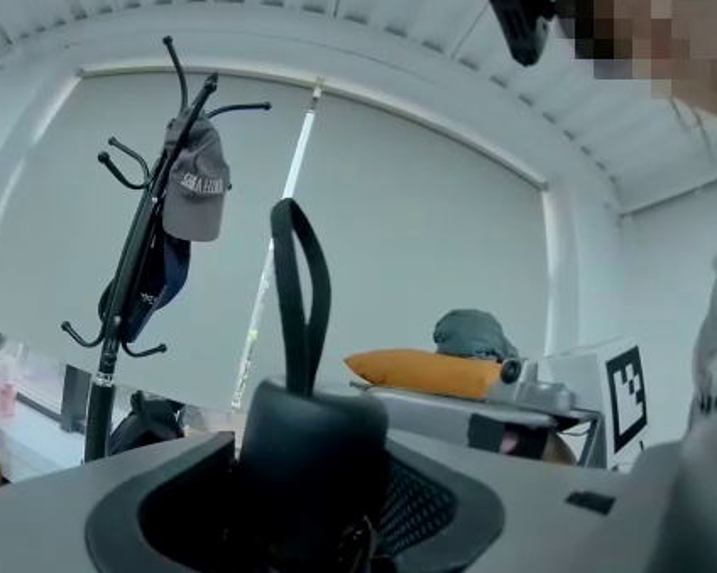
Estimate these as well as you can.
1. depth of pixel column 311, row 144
Approximately 124.8 cm.
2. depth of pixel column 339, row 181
Approximately 125.1 cm.
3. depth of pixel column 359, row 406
Approximately 8.5 cm.
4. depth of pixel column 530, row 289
Approximately 159.0 cm.
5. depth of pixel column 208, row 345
Approximately 89.8 cm.
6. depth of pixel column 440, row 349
Approximately 66.9 cm.
